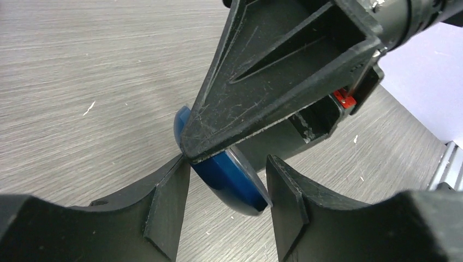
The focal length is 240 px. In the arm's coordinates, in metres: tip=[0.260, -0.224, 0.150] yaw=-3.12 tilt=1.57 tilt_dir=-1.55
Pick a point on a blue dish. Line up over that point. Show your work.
Blue dish: at (225, 171)
Spot straight below the gripper: (226, 160)
Gap right in the image ≈ -0.014 m
Gap up in the image ≈ -0.032 m
Image right, in the arm's axes = (cos(yaw), sin(yaw)) = (cos(-3.12), sin(-3.12)) = (-1.000, -0.022)
Image up, in the arm's axes = (-sin(yaw), cos(yaw)) = (0.022, -1.000)
Move = gap right × image right + gap up × image up = -0.014 × (-1.000, -0.022) + (-0.032) × (0.022, -1.000) = (0.013, 0.032) m
Goal = tip + move = (0.260, -0.224) + (0.013, 0.032) = (0.273, -0.192) m
Length of the move = √(0.013² + 0.032²) = 0.035 m
Already lined up (within 0.02 m)? 0.035 ≥ 0.02, so no
